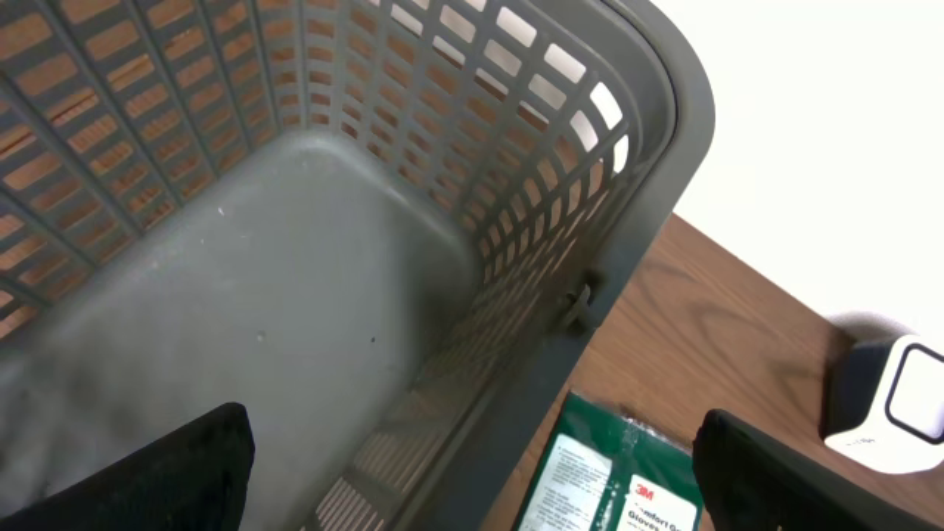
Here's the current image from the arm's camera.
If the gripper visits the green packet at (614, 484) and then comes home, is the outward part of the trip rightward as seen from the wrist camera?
yes
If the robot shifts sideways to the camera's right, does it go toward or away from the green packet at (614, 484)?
toward
